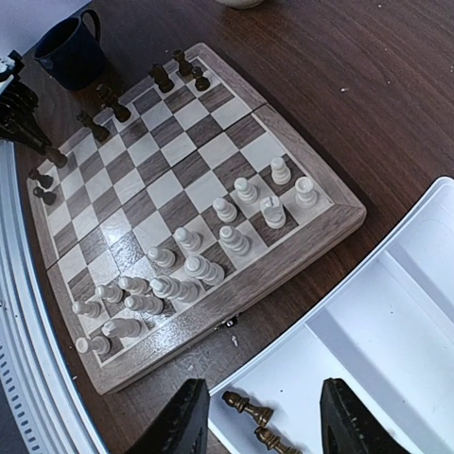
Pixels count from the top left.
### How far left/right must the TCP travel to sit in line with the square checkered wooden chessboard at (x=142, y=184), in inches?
left 4.5 inches

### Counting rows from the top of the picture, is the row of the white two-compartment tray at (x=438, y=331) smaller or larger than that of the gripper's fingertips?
smaller

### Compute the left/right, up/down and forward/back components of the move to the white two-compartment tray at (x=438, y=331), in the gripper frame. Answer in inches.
right 5.7 inches, down 3.3 inches and forward 4.3 inches

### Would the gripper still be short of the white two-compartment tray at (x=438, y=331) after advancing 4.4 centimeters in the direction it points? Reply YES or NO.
YES

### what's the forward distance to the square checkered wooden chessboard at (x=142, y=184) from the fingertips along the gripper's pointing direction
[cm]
22.2 centimeters

